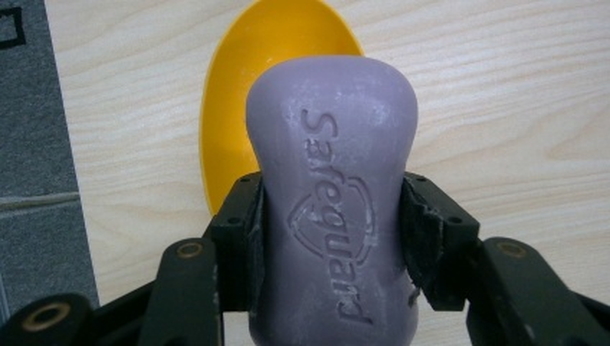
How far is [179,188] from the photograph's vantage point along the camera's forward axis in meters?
0.187

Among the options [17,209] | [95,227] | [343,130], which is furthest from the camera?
[17,209]

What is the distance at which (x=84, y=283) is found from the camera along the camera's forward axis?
0.818 meters

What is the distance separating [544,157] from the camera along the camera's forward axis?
0.194 m

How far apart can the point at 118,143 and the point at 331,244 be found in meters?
0.165

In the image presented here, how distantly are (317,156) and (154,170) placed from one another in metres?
0.144

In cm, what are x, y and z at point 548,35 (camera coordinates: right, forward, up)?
(15.3, 19.4, 8.6)

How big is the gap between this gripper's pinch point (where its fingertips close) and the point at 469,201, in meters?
0.121

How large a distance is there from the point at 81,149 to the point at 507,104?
0.262 m

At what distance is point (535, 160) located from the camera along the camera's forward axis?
19.3 cm

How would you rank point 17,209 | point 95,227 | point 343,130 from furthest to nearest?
point 17,209, point 95,227, point 343,130

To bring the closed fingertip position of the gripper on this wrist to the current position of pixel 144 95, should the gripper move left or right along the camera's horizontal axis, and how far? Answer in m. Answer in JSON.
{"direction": "left", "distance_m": 0.106}

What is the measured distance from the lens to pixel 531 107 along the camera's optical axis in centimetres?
19.4

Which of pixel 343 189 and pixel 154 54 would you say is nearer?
pixel 343 189

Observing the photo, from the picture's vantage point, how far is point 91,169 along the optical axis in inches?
7.33

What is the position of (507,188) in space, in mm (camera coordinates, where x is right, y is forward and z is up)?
(126, 193, -9)

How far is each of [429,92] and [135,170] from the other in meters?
0.184

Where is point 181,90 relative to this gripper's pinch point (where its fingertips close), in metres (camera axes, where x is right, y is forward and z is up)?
(-0.084, 0.074, 0.058)

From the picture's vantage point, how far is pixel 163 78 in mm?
188

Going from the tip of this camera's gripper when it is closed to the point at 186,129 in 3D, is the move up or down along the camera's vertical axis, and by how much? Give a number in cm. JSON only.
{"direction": "up", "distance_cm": 3.4}

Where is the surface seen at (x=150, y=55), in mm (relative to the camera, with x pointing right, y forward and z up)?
(-94, 187, 71)

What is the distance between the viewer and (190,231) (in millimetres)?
187

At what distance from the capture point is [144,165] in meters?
0.187

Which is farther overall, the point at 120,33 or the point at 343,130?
the point at 120,33

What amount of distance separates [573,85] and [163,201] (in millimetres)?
263

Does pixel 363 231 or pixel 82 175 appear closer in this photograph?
pixel 363 231

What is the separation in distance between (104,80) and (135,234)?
9.5cm
